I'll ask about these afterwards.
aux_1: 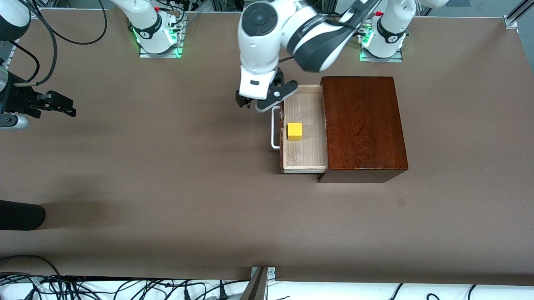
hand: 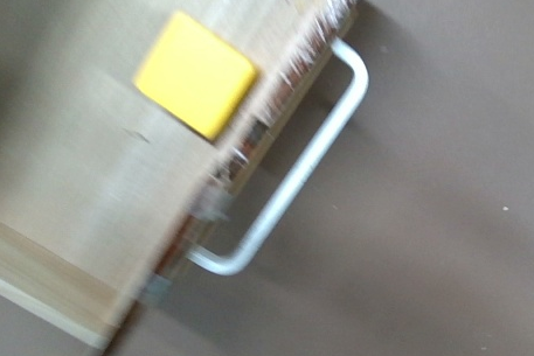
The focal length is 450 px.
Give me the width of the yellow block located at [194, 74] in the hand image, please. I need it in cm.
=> 5.6
